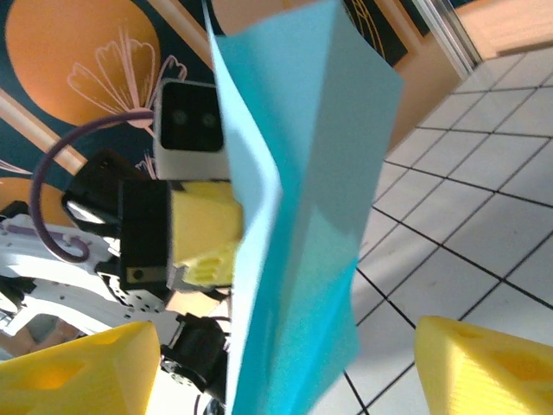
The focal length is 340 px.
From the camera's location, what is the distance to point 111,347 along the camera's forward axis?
75 millimetres

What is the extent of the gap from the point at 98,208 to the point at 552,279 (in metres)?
0.407

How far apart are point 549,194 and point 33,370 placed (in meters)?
0.482

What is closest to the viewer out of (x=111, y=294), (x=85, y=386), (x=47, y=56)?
(x=85, y=386)

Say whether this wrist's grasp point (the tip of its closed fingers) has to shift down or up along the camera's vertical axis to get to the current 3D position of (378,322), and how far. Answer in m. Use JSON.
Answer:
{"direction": "down", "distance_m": 0.108}

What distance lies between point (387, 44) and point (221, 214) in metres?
0.752

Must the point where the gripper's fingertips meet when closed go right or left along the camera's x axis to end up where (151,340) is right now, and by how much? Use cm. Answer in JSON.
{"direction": "left", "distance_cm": 3.5}

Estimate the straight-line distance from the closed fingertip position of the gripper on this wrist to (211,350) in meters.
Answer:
0.416

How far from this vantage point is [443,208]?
1.615ft

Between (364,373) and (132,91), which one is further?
(132,91)

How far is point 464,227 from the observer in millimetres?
440

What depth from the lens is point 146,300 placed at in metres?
0.307

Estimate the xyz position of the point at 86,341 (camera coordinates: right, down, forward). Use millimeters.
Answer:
(-44, 30, 78)

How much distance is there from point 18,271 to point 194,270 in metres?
0.337

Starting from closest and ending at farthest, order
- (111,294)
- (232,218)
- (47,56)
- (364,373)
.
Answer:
1. (232,218)
2. (111,294)
3. (364,373)
4. (47,56)

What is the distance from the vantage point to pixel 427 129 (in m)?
0.684

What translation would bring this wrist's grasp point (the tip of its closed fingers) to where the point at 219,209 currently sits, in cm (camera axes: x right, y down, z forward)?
(-2.6, -3.5, 5.0)

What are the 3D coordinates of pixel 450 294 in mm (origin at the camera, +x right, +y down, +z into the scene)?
(199, 95, 386)

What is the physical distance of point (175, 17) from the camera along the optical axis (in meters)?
0.654

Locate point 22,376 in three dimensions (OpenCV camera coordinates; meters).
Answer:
(-0.050, 0.033, 0.067)

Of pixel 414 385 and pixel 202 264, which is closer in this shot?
pixel 202 264

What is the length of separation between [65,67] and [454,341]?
0.777m

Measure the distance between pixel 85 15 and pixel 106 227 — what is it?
564mm

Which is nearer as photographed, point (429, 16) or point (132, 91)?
point (132, 91)

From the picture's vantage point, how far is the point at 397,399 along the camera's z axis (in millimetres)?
345

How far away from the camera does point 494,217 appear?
0.417 metres

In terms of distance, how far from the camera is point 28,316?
429 millimetres
